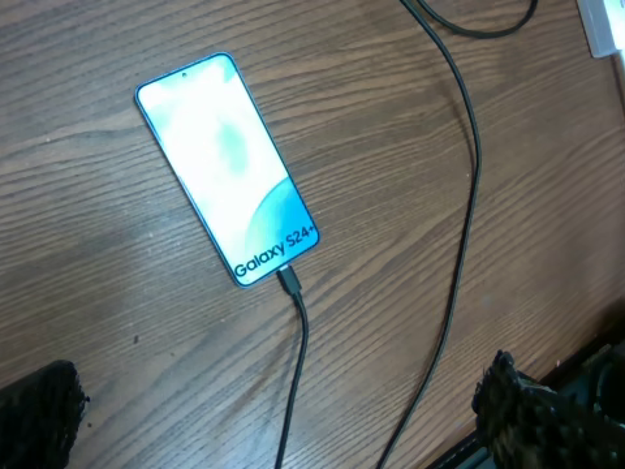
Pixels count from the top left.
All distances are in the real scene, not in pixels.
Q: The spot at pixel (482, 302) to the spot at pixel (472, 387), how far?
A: Looks like 8.0 centimeters.
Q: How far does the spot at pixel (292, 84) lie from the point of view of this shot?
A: 32.7 centimeters from the camera.
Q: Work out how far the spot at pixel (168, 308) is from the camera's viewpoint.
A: About 29.0 centimeters.
